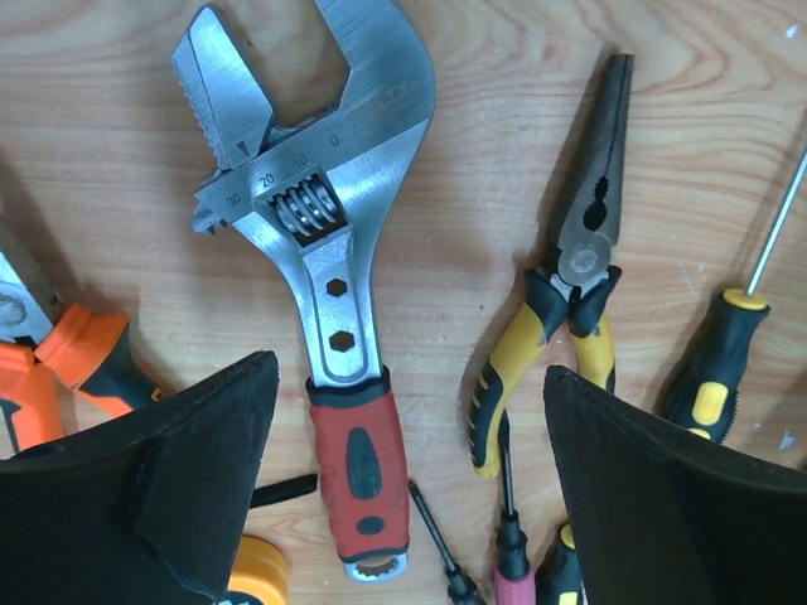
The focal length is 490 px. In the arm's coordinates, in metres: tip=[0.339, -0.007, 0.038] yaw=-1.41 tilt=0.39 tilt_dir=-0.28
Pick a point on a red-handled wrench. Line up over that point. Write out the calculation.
Red-handled wrench: at (309, 189)
Where the gripper would land: (396, 318)
Error right in the image ≈ -0.026 m
Error up in the image ≈ 0.052 m
Image right, in the arm's axes = (cos(yaw), sin(yaw)) = (cos(-1.41), sin(-1.41)) = (0.160, -0.987)
Image up, in the arm's axes = (-sin(yaw), cos(yaw)) = (0.987, 0.160)
Move = error right · image right + error up · image up = -0.026 · (0.160, -0.987) + 0.052 · (0.987, 0.160) = (0.047, 0.034) m
Target = tip + move = (0.339, -0.007) + (0.047, 0.034) = (0.386, 0.027) m
Length of the move = √(0.047² + 0.034²) = 0.058 m
Lined up already (within 0.02 m)? 0.058 ≥ 0.02, so no
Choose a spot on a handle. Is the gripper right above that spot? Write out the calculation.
Handle: at (701, 396)
Where the gripper would land: (396, 318)
Error right in the image ≈ 0.121 m
Error up in the image ≈ -0.036 m
Image right, in the arm's axes = (cos(yaw), sin(yaw)) = (cos(-1.41), sin(-1.41)) = (0.160, -0.987)
Image up, in the arm's axes = (-sin(yaw), cos(yaw)) = (0.987, 0.160)
Move = error right · image right + error up · image up = 0.121 · (0.160, -0.987) + (-0.036) · (0.987, 0.160) = (-0.016, -0.125) m
Target = tip + move = (0.339, -0.007) + (-0.016, -0.125) = (0.323, -0.132) m
Length of the move = √((-0.016)² + (-0.125)²) = 0.126 m
Lined up (within 0.02 m)? 0.126 ≥ 0.02, so no
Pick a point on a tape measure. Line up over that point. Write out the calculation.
Tape measure: at (259, 580)
Where the gripper would land: (396, 318)
Error right in the image ≈ -0.063 m
Error up in the image ≈ -0.121 m
Image right, in the arm's axes = (cos(yaw), sin(yaw)) = (cos(-1.41), sin(-1.41)) = (0.160, -0.987)
Image up, in the arm's axes = (-sin(yaw), cos(yaw)) = (0.987, 0.160)
Move = error right · image right + error up · image up = -0.063 · (0.160, -0.987) + (-0.121) · (0.987, 0.160) = (-0.130, 0.043) m
Target = tip + move = (0.339, -0.007) + (-0.130, 0.043) = (0.209, 0.036) m
Length of the move = √((-0.130)² + 0.043²) = 0.137 m
Lined up already (within 0.02 m)? 0.137 ≥ 0.02, so no
